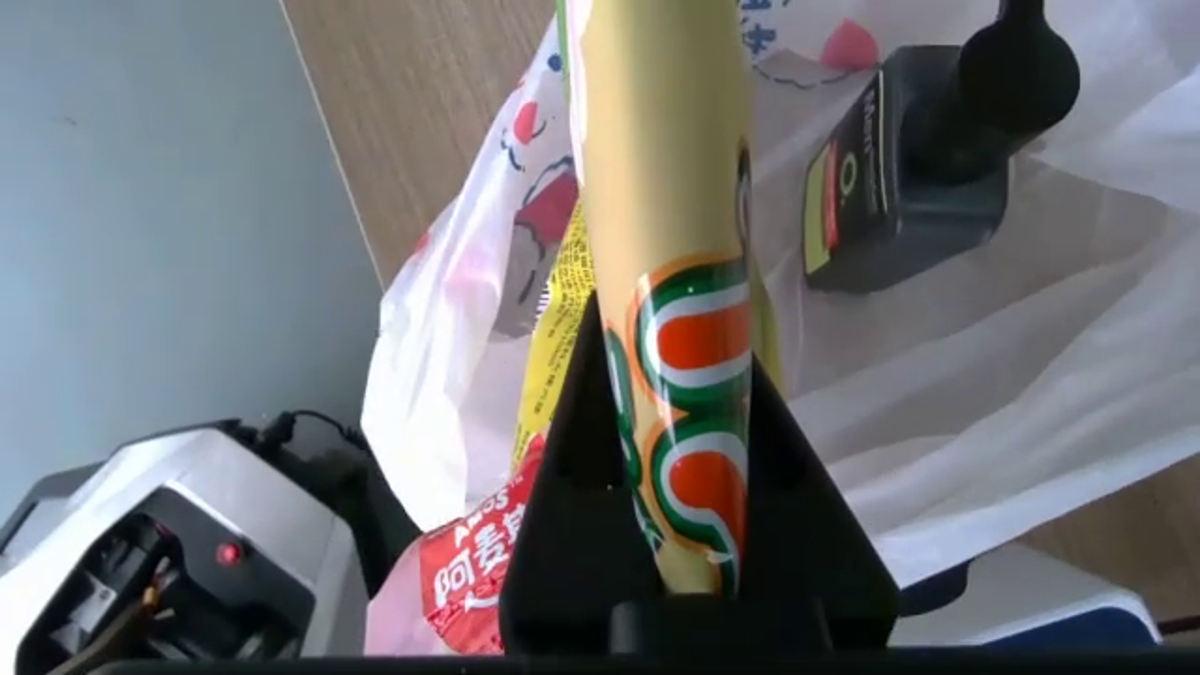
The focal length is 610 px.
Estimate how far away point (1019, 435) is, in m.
0.208
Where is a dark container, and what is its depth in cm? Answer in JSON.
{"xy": [900, 179], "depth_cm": 19.2}
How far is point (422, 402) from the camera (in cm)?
19.6
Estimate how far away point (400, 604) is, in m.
0.126
